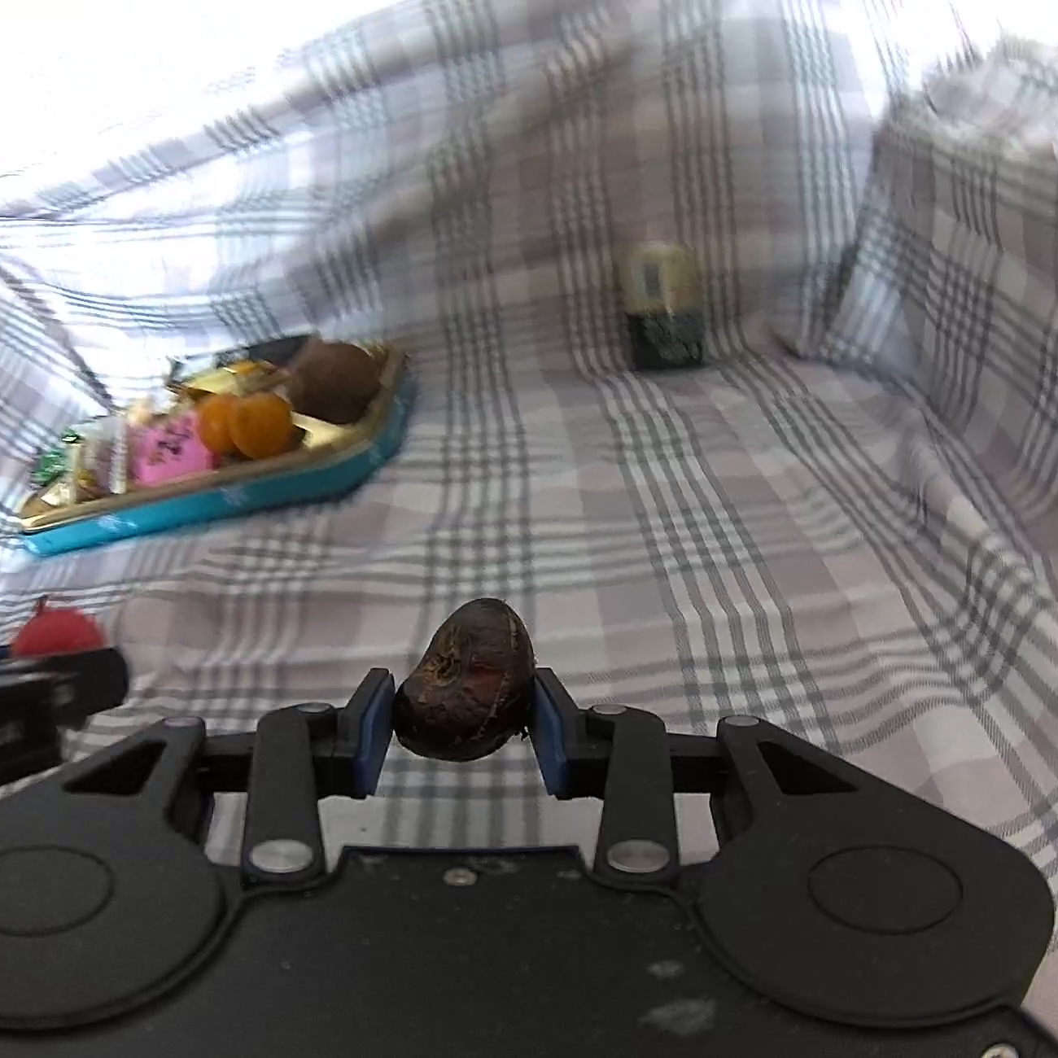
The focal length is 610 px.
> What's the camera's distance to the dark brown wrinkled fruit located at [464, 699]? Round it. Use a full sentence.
The estimated depth of the dark brown wrinkled fruit located at [464, 699] from the camera is 13 cm.
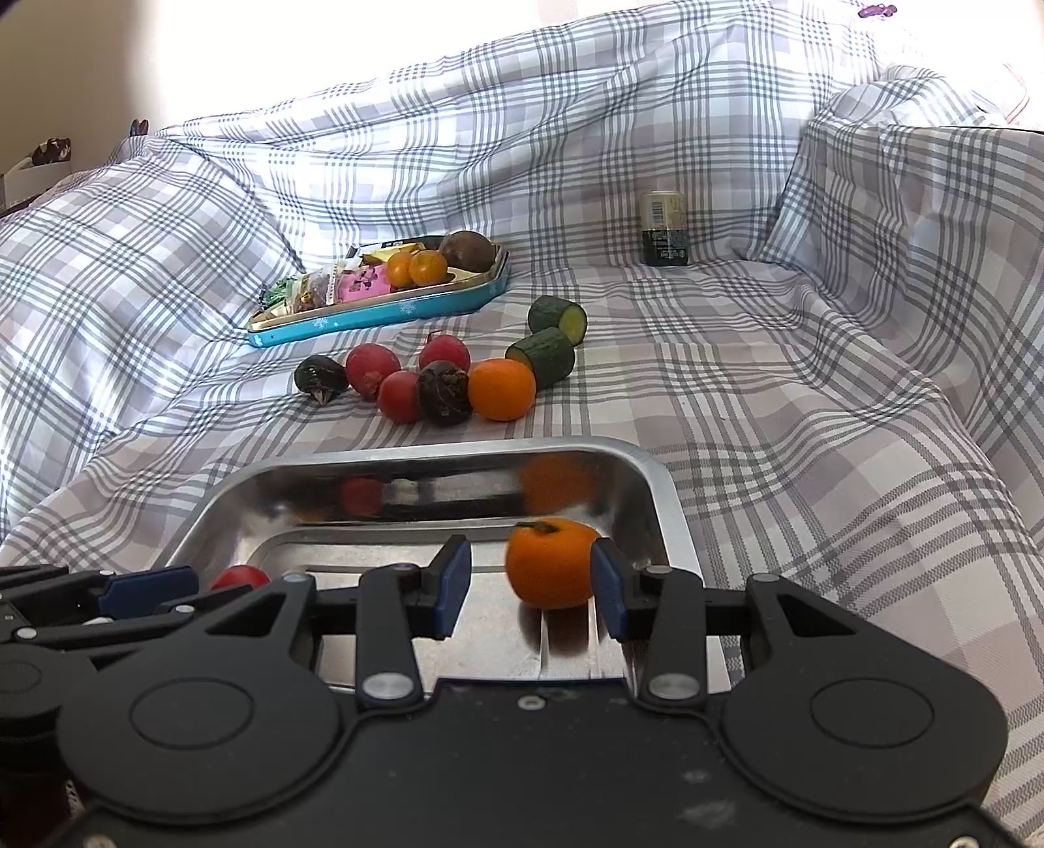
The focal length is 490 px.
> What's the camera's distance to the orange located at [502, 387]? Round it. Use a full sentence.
The estimated depth of the orange located at [502, 387] from the camera is 28 cm.
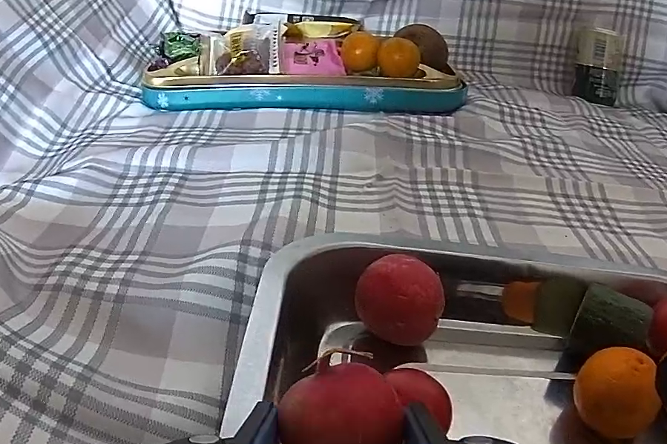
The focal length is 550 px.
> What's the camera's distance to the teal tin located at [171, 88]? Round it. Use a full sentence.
The estimated depth of the teal tin located at [171, 88] from the camera is 44 cm.
